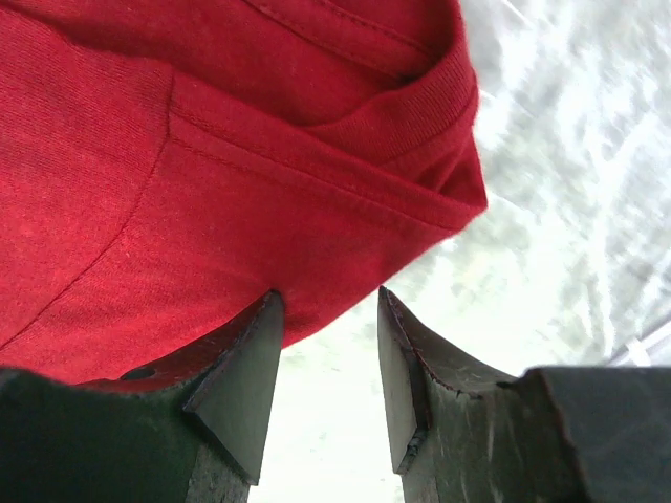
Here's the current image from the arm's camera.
**Which one is closer up, the surface at (176, 321) or the surface at (590, 220)?**
The surface at (176, 321).

**Are the camera and the surface at (130, 203) separated by more than 3 in? Write 1 for yes and 0 for no.**
1

**What's the range from the camera to the surface at (380, 65)?**
4.6 in.

**Camera-to-surface at (288, 410) range?**
7.5 in.

**How distant is the surface at (130, 203) from the surface at (514, 257)?**
5.8 in.

**Estimate the distance from the camera to the surface at (583, 165).**
6.3 in.

**What's the depth to the surface at (514, 257)?**
7.0 in.

